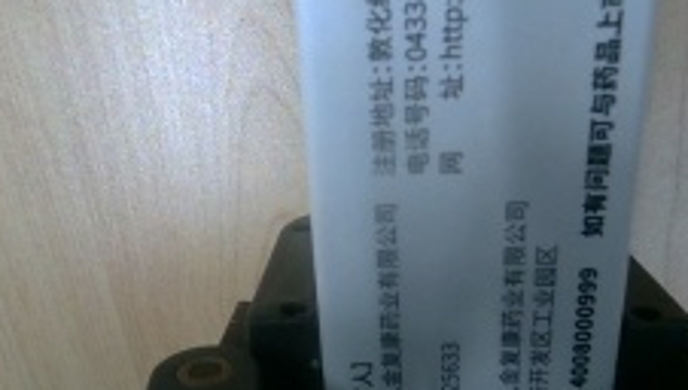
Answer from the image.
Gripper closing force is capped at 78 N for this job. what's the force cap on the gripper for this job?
78 N
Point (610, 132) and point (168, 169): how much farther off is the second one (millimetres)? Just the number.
96
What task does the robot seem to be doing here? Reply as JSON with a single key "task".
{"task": "gripping or handling a white box with Chinese text"}
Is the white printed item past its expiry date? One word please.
Unknown
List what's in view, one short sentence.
A white package with Chinese print, black gripper parts and a light wood-grain surface.
